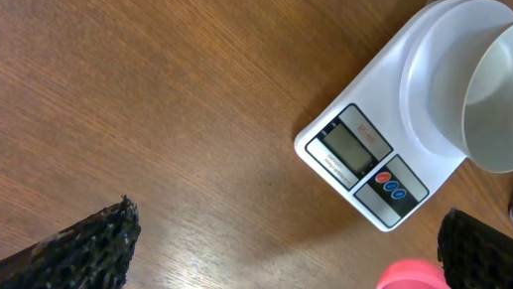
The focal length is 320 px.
(1) Would a 0.22 m advance of the TCP along its approach vector fall short of the scale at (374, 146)?
Solution: no
(2) Could you tell me how far to the left or right the scale is from the fingers (metres)?
Solution: right by 0.071
